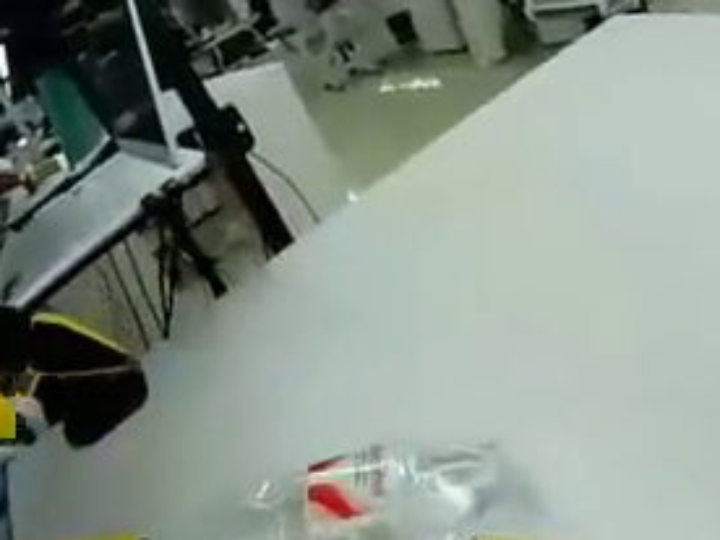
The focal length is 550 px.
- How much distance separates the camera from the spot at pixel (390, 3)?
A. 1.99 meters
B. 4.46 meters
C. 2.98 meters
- B
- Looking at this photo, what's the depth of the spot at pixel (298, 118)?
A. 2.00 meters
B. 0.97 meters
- A
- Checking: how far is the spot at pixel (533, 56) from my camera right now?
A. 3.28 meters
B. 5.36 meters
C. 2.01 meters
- A
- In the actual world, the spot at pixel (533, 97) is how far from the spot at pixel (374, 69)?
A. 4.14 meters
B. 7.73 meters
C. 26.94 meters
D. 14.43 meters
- A
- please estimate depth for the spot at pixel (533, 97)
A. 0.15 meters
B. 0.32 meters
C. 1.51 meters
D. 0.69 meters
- D
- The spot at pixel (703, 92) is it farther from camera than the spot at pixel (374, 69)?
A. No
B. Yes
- A
